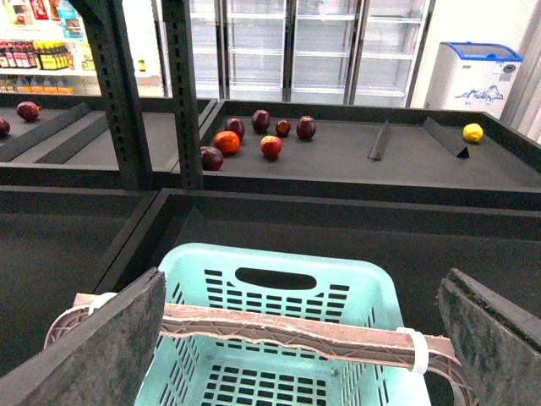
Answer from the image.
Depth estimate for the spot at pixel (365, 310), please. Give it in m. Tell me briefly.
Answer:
The depth at the spot at pixel (365, 310) is 0.438m.
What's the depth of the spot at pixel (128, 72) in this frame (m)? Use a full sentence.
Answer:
The camera is separated from the spot at pixel (128, 72) by 0.719m.
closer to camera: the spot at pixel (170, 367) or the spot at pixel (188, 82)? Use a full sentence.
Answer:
Between the spot at pixel (188, 82) and the spot at pixel (170, 367), the nearer to the camera turns out to be the spot at pixel (170, 367).
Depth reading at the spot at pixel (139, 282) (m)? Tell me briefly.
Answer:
The depth of the spot at pixel (139, 282) is 0.087m.
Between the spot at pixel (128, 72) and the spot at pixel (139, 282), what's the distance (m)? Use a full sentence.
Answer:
The spot at pixel (128, 72) and the spot at pixel (139, 282) sit about 0.753m from each other.
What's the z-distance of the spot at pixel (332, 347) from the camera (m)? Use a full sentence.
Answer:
The spot at pixel (332, 347) lies at roughly 0.212m from the camera.
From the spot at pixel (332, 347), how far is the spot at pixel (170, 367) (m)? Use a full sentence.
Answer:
The spot at pixel (332, 347) and the spot at pixel (170, 367) are 0.276m apart.
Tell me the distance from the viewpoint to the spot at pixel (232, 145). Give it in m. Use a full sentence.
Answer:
The distance between the camera and the spot at pixel (232, 145) comes out to 1.166m.
